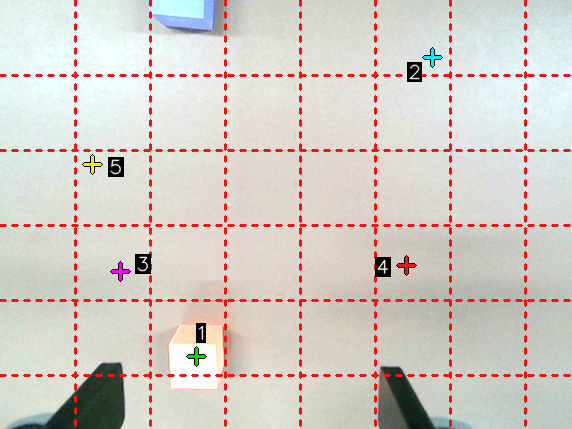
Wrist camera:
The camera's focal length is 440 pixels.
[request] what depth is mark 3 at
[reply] 592 millimeters
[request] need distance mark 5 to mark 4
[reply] 437 millimeters
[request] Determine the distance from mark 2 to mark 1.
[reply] 480 millimeters
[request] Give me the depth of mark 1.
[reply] 555 millimeters
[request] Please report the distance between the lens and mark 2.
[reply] 539 millimeters
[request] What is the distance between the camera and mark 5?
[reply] 562 millimeters
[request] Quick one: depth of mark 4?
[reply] 592 millimeters
